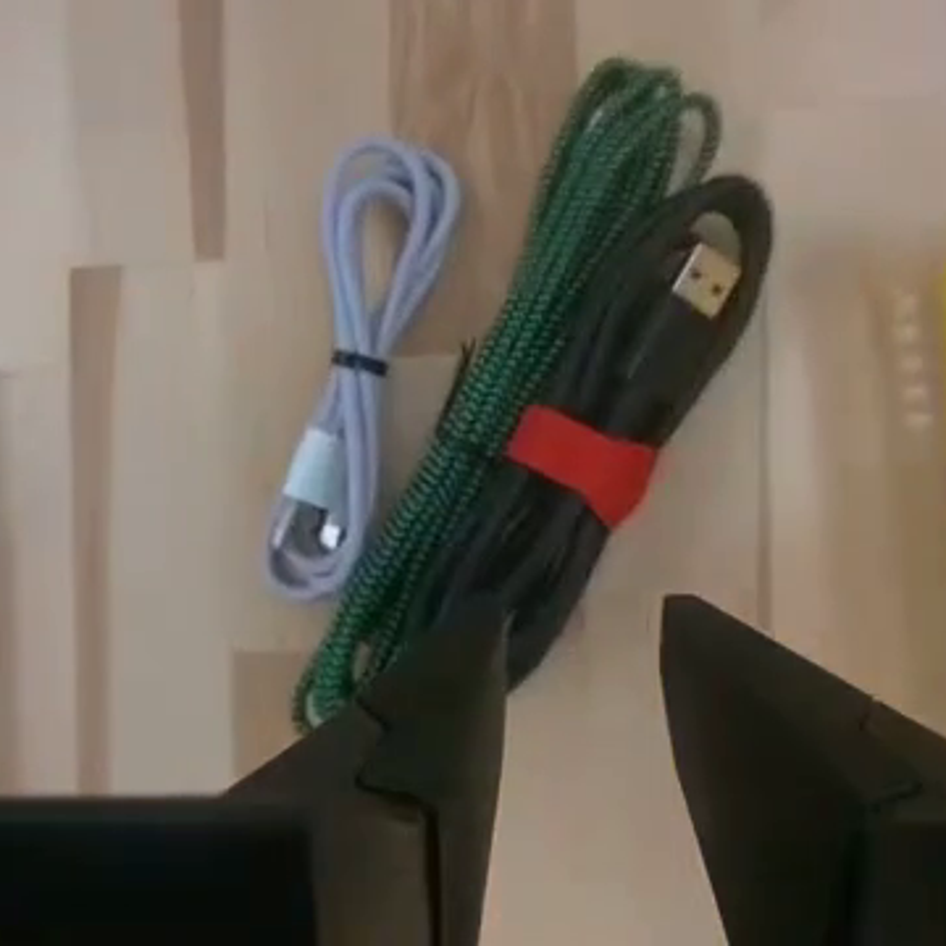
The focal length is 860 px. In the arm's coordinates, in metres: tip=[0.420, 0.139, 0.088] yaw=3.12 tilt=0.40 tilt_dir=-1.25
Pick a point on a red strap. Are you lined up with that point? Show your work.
Red strap: pixel (579, 461)
Going straight down, the gripper lands at: (607, 567)
Gap right in the picture ≈ -0.006 m
Gap up in the picture ≈ 0.024 m
Picture right, in the arm's axes = (cos(yaw), sin(yaw)) = (cos(3.12), sin(3.12)) = (-1.000, 0.022)
Picture up, in the arm's axes = (-sin(yaw), cos(yaw)) = (-0.022, -1.000)
Move = gap right × picture right + gap up × picture up = -0.006 × (-1.000, 0.022) + 0.024 × (-0.022, -1.000) = (0.005, -0.024) m
New position = tip + move = (0.420, 0.139) + (0.005, -0.024) = (0.425, 0.115) m
Length of the move = √(0.005² + (-0.024)²) = 0.025 m
Lined up (within 0.02 m)? 0.025 ≥ 0.02, so no
